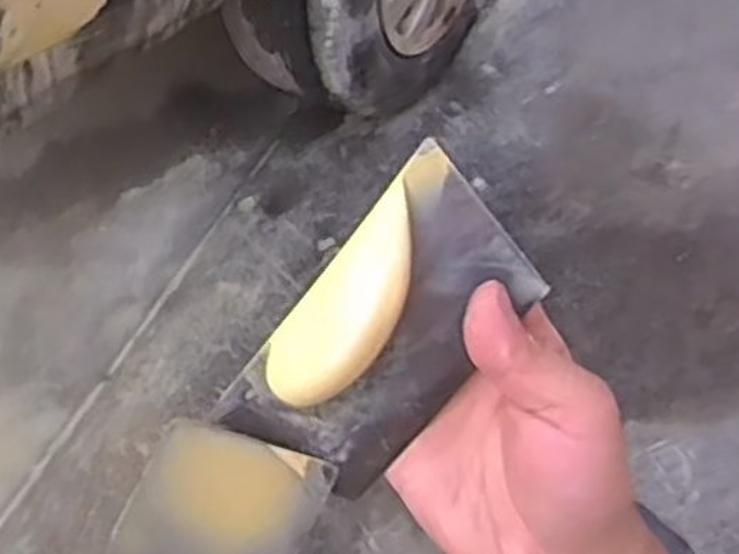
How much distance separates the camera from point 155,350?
112.0 centimetres

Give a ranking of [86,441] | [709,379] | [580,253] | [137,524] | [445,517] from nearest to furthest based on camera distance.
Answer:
[137,524] < [445,517] < [86,441] < [709,379] < [580,253]

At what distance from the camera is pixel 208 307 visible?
3.783 ft

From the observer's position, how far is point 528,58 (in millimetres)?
1421

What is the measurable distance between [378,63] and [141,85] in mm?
323

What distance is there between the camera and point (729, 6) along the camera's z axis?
152.8 cm

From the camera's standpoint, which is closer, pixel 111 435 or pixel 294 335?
pixel 294 335

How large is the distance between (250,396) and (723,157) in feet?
3.736

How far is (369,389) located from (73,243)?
96.1 cm

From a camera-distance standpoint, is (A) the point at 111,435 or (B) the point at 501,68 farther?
(B) the point at 501,68

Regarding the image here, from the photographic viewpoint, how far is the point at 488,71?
55.71 inches

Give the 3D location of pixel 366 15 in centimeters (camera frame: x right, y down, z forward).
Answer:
(-0.4, -30.4, 110.5)

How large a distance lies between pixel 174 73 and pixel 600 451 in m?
1.063

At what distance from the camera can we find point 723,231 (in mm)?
1207

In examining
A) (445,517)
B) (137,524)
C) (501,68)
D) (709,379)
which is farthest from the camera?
(501,68)

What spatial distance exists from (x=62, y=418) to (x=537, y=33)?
0.884 meters

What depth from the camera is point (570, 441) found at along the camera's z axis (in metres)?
0.309

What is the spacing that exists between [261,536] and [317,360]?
0.240ft

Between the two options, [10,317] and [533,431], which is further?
[10,317]

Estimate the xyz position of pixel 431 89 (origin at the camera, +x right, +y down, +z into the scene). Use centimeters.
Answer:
(9.0, -27.5, 140.1)

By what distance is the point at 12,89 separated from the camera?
0.721m

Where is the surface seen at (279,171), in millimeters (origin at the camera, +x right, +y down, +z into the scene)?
(-125, -145, 1303)

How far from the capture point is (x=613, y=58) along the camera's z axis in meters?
1.414
